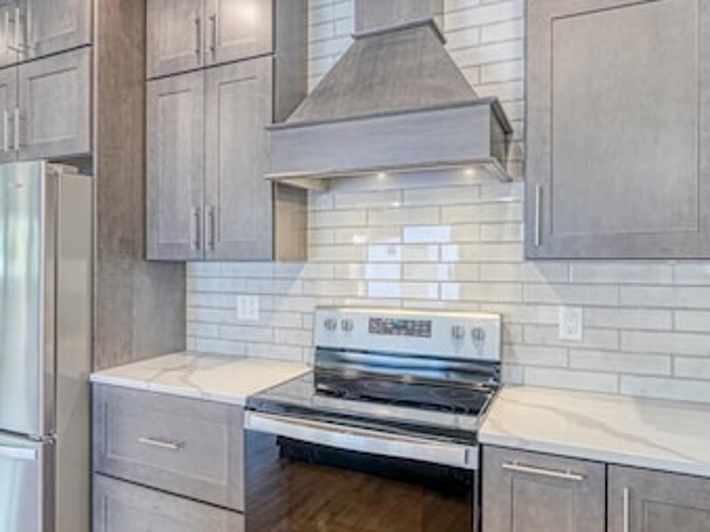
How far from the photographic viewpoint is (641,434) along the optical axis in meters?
1.70

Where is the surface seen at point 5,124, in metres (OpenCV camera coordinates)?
(-1.60, -0.65, 2.48)

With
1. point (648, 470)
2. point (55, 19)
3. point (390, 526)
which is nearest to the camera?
point (648, 470)

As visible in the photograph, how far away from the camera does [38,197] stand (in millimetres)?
2112

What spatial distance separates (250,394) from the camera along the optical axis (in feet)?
6.86

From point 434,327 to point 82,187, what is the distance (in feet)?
4.87

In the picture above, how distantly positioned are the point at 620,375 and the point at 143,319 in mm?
1895

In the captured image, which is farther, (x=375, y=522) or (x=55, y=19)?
(x=55, y=19)

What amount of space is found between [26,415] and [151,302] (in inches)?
26.2

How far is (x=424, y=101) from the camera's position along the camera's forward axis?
74.7 inches

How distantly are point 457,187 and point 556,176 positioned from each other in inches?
20.2

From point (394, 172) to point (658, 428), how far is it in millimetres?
1105

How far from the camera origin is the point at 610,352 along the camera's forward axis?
2106 mm

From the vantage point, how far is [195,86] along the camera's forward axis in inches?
93.7

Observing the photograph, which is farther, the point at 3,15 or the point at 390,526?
the point at 3,15

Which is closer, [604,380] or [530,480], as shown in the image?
[530,480]

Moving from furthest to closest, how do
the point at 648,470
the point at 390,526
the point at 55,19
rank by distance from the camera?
1. the point at 55,19
2. the point at 390,526
3. the point at 648,470

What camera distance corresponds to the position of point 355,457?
1849 millimetres

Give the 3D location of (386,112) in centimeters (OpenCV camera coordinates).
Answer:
(10, -51, 189)

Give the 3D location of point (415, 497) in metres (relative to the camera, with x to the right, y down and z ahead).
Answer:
(0.16, 0.64, 1.78)

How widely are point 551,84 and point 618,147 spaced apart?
0.27 meters

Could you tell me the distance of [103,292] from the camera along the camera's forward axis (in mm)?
2365

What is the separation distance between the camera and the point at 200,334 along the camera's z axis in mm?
2816
